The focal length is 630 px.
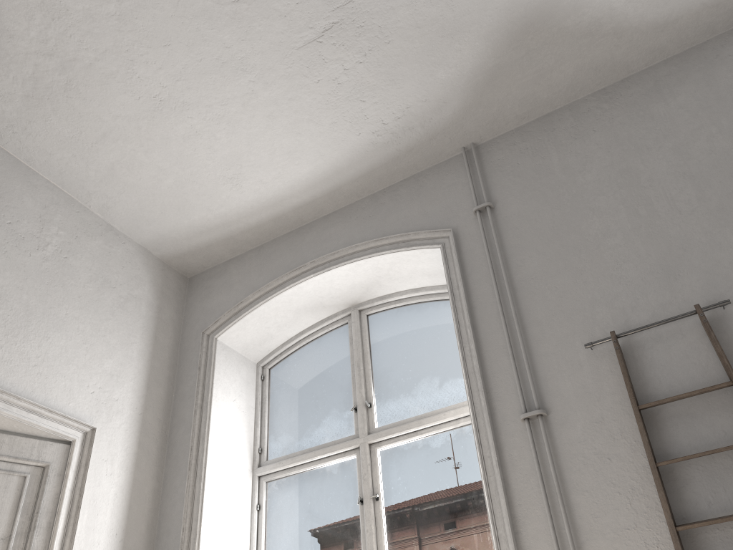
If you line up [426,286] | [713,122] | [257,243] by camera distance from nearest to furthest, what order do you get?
[713,122]
[426,286]
[257,243]

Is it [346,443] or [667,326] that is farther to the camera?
[346,443]

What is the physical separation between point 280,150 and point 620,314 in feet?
7.56

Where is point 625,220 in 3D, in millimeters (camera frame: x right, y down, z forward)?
(1373, -320, 3367)

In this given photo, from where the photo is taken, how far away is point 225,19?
3.38 meters

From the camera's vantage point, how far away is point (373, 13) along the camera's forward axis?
134 inches

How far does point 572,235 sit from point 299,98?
1.78 metres

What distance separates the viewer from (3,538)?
128 inches

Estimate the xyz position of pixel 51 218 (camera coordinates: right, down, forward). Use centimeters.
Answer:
(-204, -40, 411)

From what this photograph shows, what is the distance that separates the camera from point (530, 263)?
139 inches

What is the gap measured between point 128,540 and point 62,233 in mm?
1968

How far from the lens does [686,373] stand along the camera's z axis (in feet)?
9.28

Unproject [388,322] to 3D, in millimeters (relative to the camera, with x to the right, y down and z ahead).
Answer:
(155, 299, 4510)

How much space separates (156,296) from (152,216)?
0.60 meters

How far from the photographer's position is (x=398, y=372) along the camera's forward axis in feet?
14.0

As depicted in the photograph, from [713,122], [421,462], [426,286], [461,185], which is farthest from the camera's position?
[426,286]

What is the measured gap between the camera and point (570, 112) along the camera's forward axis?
394cm

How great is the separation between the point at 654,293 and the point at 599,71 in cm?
150

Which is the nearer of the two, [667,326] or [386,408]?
[667,326]

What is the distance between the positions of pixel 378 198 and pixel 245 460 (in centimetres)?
204

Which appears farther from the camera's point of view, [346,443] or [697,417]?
[346,443]

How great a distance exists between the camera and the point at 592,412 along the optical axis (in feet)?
9.70

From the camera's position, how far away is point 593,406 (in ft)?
9.73
